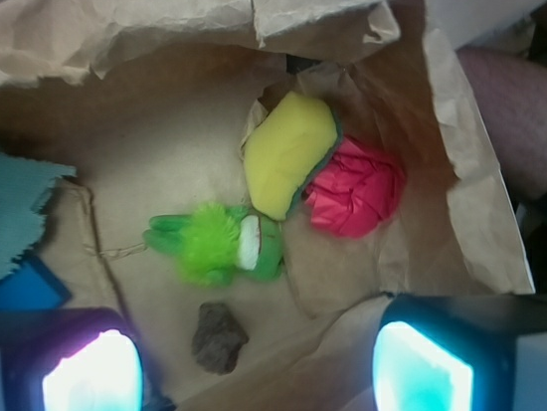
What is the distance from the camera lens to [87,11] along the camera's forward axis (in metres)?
0.089

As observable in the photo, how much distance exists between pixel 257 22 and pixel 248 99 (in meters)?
0.116

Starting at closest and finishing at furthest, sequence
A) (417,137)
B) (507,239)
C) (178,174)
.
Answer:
(507,239)
(417,137)
(178,174)

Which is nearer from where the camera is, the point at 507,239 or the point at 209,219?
the point at 507,239

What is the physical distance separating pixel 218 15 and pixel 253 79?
114 millimetres

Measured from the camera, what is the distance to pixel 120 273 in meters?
0.186

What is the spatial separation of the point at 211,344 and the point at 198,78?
5.93 inches

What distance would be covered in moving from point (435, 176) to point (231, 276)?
116 millimetres

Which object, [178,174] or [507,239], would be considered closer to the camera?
[507,239]

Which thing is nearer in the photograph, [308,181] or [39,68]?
[39,68]

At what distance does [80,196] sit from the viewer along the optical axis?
17.8 cm

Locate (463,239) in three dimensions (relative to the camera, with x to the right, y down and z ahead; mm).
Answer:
(65, 11, 113)

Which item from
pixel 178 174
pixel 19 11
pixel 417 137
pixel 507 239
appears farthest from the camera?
pixel 178 174

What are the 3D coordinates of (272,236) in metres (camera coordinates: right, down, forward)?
(-0.001, 0.017, 0.182)

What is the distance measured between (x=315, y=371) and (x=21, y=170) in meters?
0.191

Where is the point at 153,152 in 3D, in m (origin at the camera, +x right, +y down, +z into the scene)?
(-0.071, -0.032, 0.192)

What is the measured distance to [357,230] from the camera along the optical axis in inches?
6.93

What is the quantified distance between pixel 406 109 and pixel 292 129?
52mm

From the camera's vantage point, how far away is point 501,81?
0.421 metres

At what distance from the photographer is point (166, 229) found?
6.76 inches

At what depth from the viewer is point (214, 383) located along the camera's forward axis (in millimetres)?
197

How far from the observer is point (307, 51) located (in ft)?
0.460

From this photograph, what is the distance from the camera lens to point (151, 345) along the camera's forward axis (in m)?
0.188
